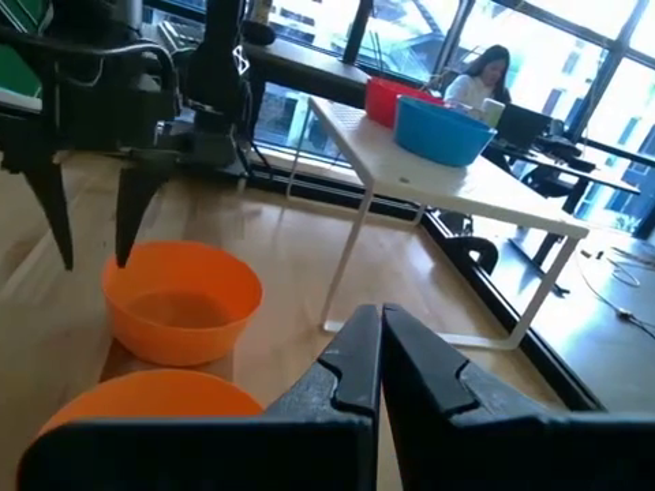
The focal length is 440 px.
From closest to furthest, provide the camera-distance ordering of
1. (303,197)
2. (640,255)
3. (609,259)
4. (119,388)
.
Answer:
1. (119,388)
2. (303,197)
3. (609,259)
4. (640,255)

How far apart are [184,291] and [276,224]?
20.8cm

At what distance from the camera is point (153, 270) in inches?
15.13

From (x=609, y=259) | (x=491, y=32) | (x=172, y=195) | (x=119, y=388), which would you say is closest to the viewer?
(x=119, y=388)

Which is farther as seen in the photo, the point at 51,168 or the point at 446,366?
the point at 51,168

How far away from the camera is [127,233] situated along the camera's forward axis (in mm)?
318

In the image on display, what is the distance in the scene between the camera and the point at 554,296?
8.708 ft

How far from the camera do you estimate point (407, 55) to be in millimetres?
3315

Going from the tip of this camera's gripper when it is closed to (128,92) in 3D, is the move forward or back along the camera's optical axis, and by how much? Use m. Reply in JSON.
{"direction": "forward", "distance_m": 0.148}

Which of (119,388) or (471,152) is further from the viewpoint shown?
(471,152)

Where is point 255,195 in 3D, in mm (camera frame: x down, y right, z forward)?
(-71, -102, 650)

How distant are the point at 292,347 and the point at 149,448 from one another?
1.166ft

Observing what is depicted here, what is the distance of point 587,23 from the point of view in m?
3.370

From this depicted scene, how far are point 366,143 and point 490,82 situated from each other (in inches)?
116.14

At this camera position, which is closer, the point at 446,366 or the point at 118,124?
the point at 446,366

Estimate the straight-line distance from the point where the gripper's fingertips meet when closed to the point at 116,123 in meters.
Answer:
0.227

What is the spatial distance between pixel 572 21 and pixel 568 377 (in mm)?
3808

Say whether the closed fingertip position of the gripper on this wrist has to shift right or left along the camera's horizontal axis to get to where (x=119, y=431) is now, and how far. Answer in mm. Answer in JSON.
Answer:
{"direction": "left", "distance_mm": 31}

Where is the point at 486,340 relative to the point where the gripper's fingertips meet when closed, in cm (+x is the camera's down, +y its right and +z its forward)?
(8.3, 15.8, 37.1)

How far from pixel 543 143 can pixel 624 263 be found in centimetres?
155.5

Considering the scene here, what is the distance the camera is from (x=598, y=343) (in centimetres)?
228.0

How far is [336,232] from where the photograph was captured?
61.9cm

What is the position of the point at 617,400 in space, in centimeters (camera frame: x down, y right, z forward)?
(66.2, 123.9, 186.4)

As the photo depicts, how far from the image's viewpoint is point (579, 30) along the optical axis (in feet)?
11.063

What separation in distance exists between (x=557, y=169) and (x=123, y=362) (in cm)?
276.8

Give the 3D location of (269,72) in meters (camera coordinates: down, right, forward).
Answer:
(-0.410, -0.137, 1.074)

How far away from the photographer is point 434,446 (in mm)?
65
